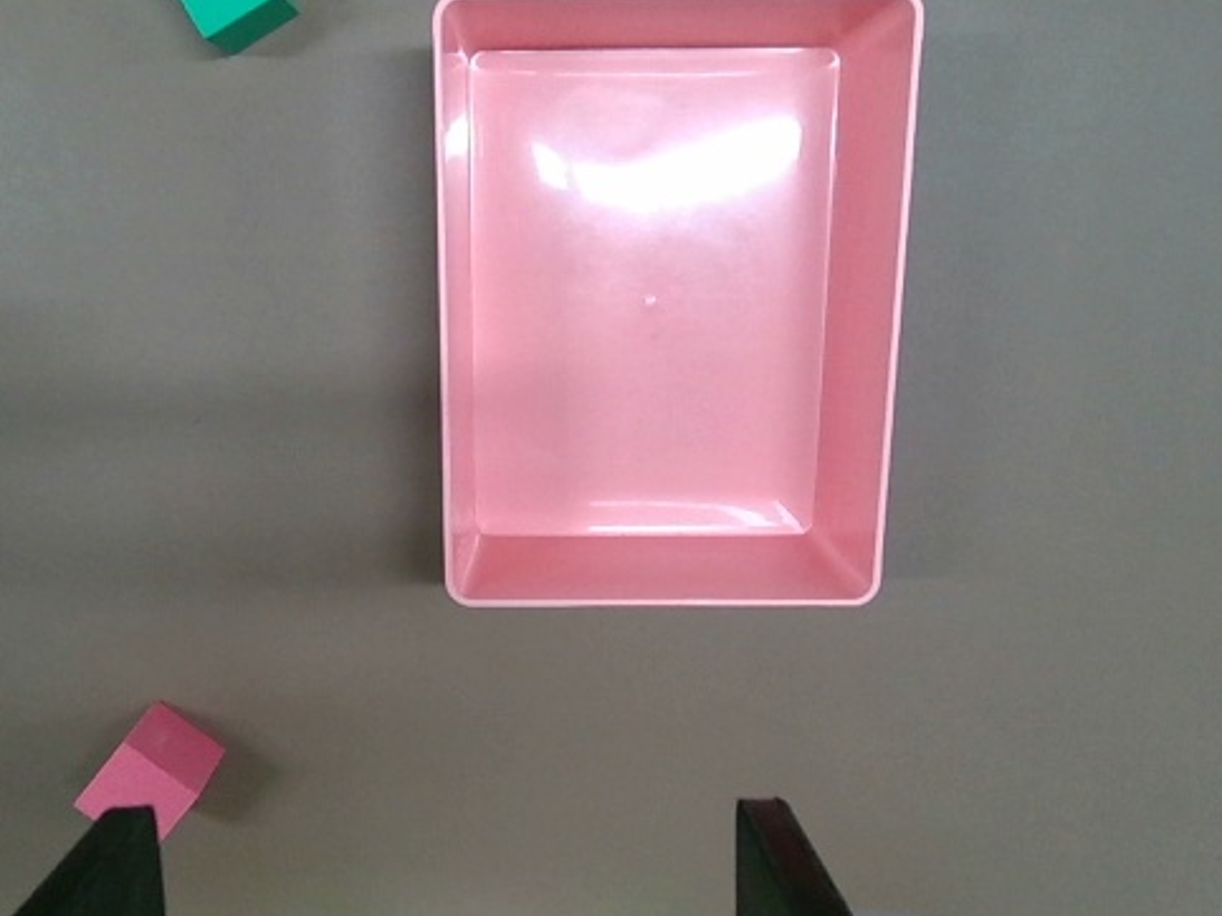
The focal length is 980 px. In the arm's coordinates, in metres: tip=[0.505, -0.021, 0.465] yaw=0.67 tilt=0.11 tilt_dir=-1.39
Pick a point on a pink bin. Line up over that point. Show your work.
Pink bin: pixel (449, 302)
Where the gripper would land: (526, 398)
Offset right in the image ≈ -0.039 m
Offset up in the image ≈ 0.065 m
Image right, in the arm's axes = (cos(yaw), sin(yaw)) = (cos(0.67), sin(0.67)) = (0.784, 0.621)
Image up, in the arm's axes = (-sin(yaw), cos(yaw)) = (-0.621, 0.784)
Move = offset right * image right + offset up * image up = -0.039 * (0.784, 0.621) + 0.065 * (-0.621, 0.784) = (-0.071, 0.027) m
New position = tip + move = (0.505, -0.021) + (-0.071, 0.027) = (0.434, 0.006) m
Distance to move = sqrt((-0.071)^2 + 0.027^2) = 0.076 m
Lined up before moving (within 0.02 m)? 0.076 >= 0.02, so no
